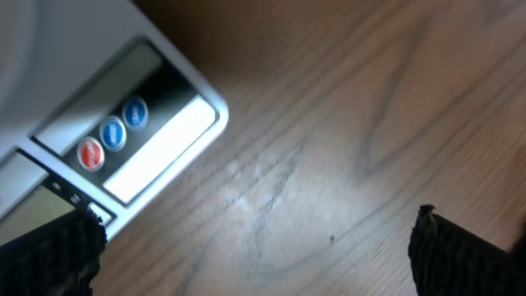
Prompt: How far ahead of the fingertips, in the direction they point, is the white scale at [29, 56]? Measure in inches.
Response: 2.4

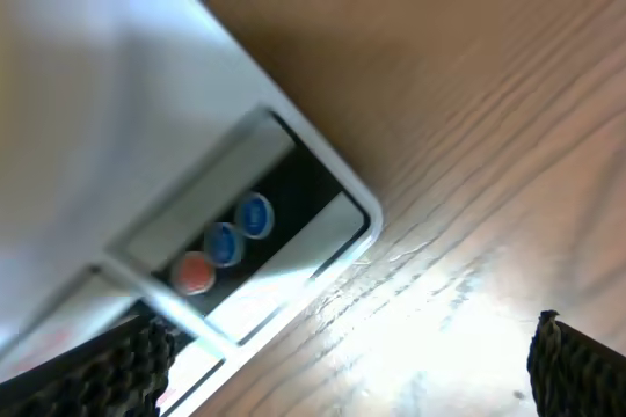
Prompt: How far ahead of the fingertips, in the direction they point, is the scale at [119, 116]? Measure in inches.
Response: 1.6

